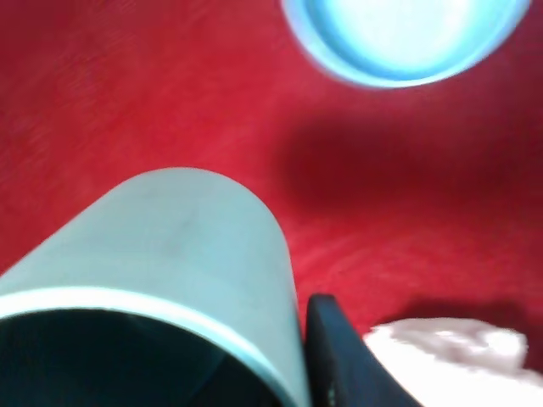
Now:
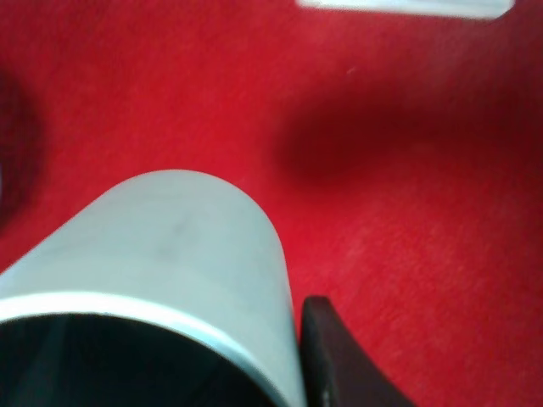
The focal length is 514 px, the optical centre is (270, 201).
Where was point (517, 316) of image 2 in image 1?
out of view
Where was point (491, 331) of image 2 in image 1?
out of view
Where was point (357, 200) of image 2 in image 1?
out of view
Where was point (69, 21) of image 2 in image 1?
out of view
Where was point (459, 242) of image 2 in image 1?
out of view
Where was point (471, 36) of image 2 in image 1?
out of view
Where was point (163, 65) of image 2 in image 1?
out of view
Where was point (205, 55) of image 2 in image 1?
out of view
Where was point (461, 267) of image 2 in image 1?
out of view
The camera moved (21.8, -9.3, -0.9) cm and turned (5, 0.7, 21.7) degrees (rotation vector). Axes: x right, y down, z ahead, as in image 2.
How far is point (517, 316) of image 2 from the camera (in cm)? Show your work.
In image 1: out of view, so can't triangulate
Depth by eye: about 31.9 cm
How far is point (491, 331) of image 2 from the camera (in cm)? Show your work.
In image 1: out of view, so can't triangulate
Depth by eye: about 31.9 cm
